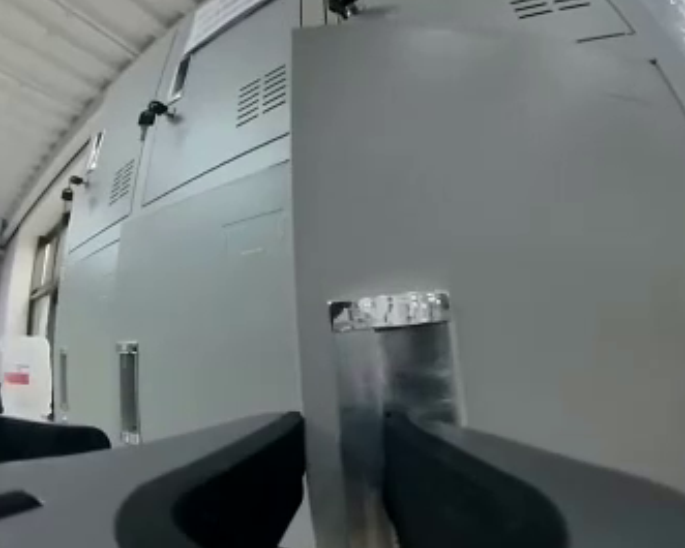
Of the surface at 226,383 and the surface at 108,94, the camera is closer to the surface at 226,383.
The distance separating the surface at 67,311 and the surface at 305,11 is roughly 607mm.
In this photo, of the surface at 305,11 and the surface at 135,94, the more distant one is the surface at 135,94.
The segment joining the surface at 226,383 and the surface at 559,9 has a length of 432mm.
